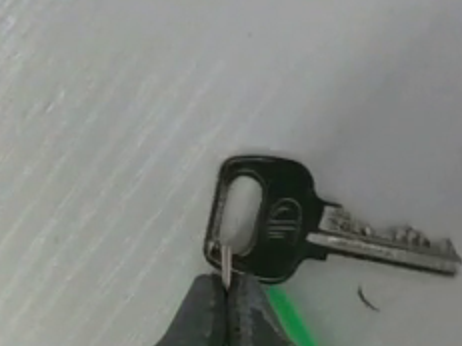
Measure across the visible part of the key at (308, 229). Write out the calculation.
Real span ≈ 5.0 cm
Edges: (215, 201), (452, 274)
Apparent span = sqrt((452 - 215)^2 + (274 - 201)^2) = 248 px
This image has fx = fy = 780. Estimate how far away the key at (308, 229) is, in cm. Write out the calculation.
Distance from the camera = focal length * real span / apparent span = 780 * 5.0 / 248 = 15.7 cm
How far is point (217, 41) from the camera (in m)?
0.145
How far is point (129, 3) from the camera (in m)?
0.142
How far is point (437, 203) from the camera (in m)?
0.154
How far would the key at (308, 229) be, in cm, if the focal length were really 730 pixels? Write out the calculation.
Distance from the camera = focal length * real span / apparent span = 730 * 5.0 / 248 = 14.7 cm
